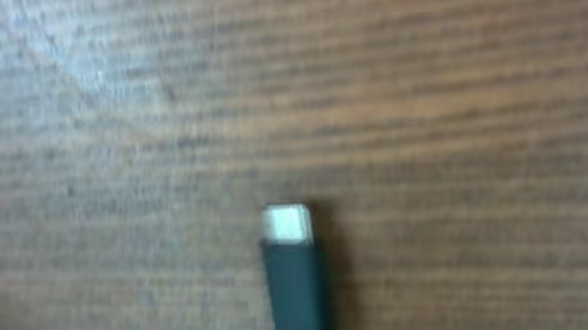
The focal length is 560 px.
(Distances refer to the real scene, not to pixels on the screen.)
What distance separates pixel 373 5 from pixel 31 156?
73mm

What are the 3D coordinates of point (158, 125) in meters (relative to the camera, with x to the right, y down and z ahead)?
(-0.025, -0.007, 0.106)

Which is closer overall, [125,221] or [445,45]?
[445,45]

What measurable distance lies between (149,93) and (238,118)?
18 mm

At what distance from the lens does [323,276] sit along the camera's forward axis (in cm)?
10.1

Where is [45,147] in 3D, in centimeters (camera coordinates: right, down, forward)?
(-4.9, -0.3, 11.3)

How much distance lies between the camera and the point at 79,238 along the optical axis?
115 mm

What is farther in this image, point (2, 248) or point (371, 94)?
point (2, 248)

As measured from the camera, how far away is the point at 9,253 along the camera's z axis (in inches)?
4.72

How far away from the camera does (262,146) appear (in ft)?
0.33

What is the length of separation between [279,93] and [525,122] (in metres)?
0.04

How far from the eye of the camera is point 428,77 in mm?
92

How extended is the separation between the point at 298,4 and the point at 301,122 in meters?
0.02

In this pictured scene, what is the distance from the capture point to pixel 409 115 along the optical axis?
0.09 meters

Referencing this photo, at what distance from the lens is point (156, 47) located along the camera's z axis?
0.10 metres

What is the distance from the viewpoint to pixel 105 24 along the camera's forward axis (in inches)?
4.15

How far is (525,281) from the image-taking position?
93 millimetres

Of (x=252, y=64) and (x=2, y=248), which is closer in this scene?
(x=252, y=64)

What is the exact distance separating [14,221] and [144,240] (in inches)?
1.17

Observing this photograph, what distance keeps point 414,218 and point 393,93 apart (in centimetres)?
2.2

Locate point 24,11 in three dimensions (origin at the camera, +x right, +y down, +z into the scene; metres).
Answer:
(-0.050, -0.029, 0.109)
